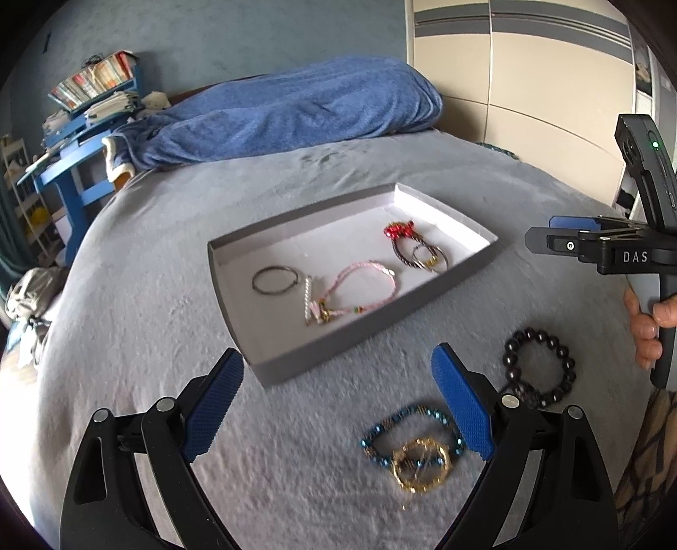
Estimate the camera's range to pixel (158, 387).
0.175 metres
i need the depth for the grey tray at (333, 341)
0.184 metres
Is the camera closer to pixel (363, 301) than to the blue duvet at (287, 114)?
Yes
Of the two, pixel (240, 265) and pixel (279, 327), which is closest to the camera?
Pixel (279, 327)
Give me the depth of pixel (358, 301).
0.245 metres
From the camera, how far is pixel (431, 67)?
1.325 metres
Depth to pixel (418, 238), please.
0.313 metres
